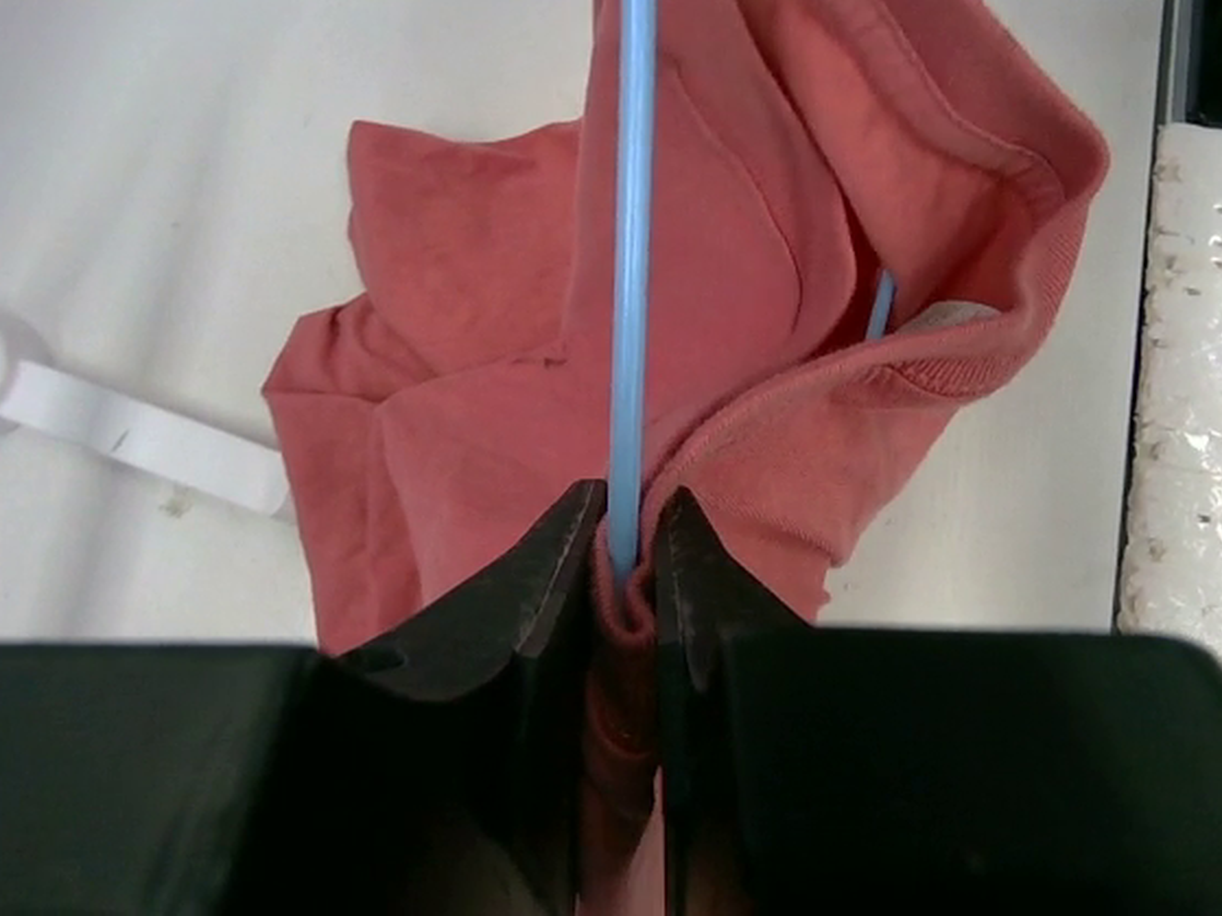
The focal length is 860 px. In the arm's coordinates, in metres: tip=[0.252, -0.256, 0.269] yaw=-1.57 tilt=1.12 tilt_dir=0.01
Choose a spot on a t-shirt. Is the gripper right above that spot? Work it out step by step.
T-shirt: pixel (492, 392)
Spot straight below the gripper: (626, 501)
Error right in the image ≈ -0.066 m
Error up in the image ≈ 0.070 m
Image right, in the arm's axes = (cos(yaw), sin(yaw)) = (cos(-1.57), sin(-1.57)) = (0.001, -1.000)
Image up, in the arm's axes = (-sin(yaw), cos(yaw)) = (1.000, 0.001)
Move = error right × image right + error up × image up = -0.066 × (0.001, -1.000) + 0.070 × (1.000, 0.001) = (0.070, 0.066) m
Target = tip + move = (0.252, -0.256) + (0.070, 0.066) = (0.322, -0.190) m
Distance to move = √(0.070² + 0.066²) = 0.096 m
Lined up (within 0.02 m)? 0.096 ≥ 0.02, so no
